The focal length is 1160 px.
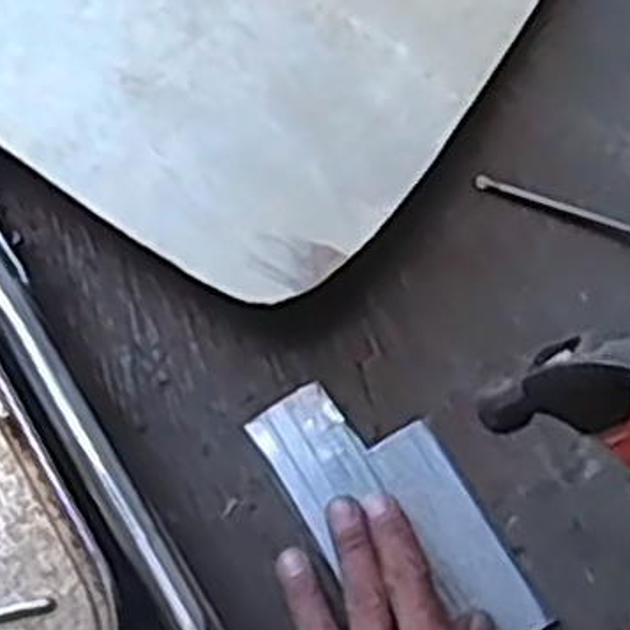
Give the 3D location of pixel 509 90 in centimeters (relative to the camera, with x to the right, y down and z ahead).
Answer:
(10.3, -11.9, 61.1)

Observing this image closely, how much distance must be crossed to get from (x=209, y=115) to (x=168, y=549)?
208 mm

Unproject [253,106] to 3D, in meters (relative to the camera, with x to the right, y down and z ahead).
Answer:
(-0.031, -0.104, 0.571)

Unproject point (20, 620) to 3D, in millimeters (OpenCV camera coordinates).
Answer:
(-127, 131, 512)

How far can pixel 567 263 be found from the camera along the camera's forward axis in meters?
0.59

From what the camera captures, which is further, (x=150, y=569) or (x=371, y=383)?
(x=371, y=383)

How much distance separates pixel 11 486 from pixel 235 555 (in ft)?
0.36

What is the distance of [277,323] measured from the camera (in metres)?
0.59

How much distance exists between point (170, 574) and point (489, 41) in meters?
0.31

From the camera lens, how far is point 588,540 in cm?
56.5

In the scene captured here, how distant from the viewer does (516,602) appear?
0.55 m

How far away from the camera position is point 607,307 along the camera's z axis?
23.10 inches

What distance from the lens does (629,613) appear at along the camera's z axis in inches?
21.96

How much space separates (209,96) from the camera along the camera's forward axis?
0.57 metres

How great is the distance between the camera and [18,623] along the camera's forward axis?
0.51m

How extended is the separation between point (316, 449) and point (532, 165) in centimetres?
18.5

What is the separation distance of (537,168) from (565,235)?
0.126ft

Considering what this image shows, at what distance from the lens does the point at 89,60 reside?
0.57 meters

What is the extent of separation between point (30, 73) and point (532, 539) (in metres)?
0.33

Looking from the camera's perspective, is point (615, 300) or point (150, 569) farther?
point (615, 300)
